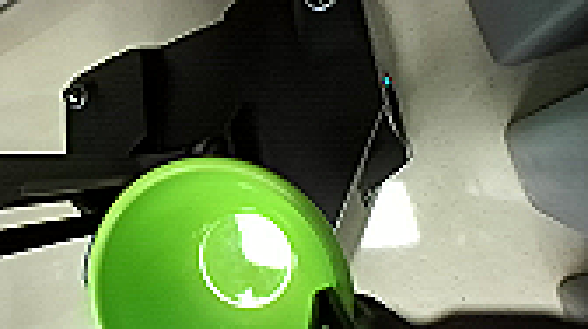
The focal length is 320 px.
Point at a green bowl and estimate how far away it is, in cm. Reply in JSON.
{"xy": [215, 253], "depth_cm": 18.4}
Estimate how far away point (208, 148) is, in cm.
43.5
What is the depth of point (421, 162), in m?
0.69
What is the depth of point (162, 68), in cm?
63.4
